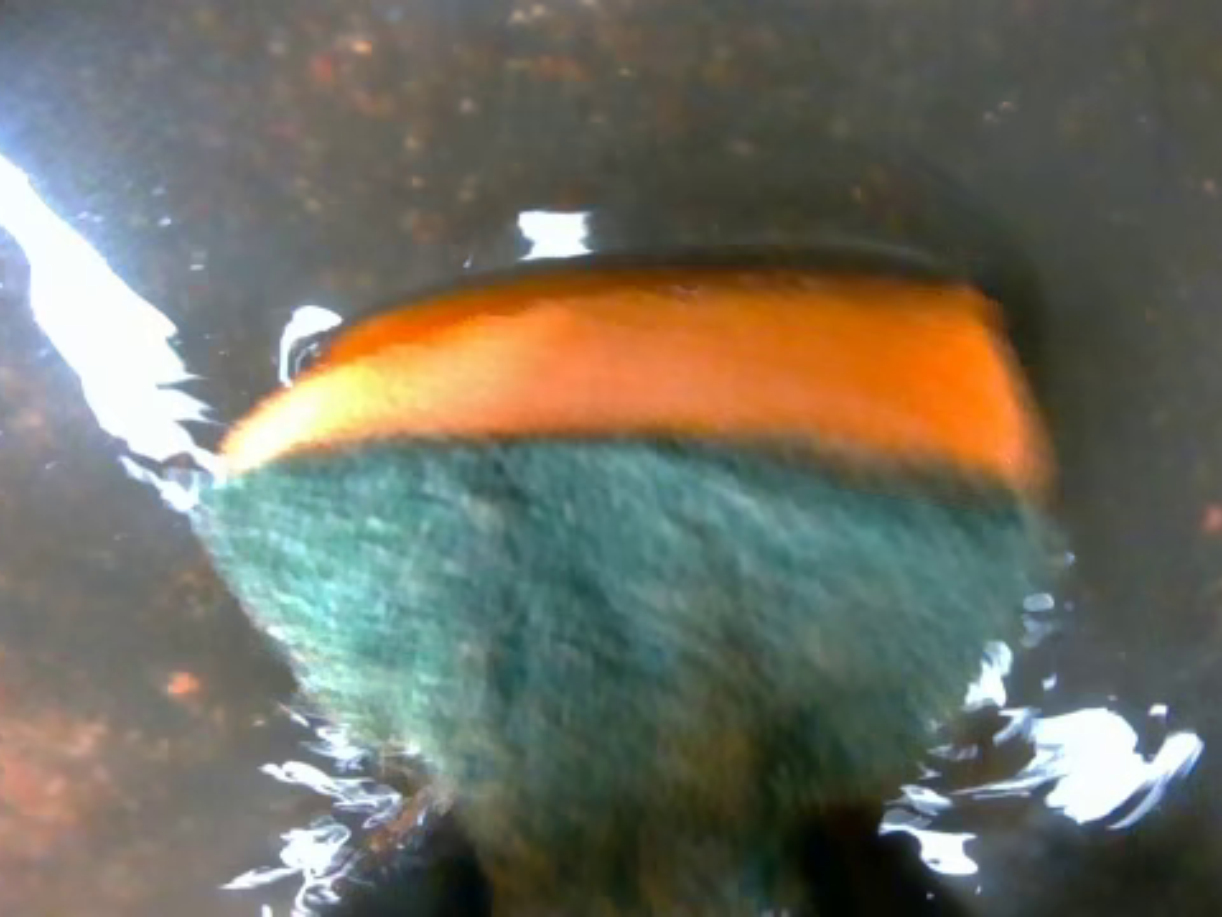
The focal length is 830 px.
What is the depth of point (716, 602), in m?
0.07
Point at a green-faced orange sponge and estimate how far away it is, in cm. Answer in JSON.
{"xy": [625, 533], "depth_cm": 6.6}
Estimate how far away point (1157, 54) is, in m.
0.07
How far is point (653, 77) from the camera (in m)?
0.07
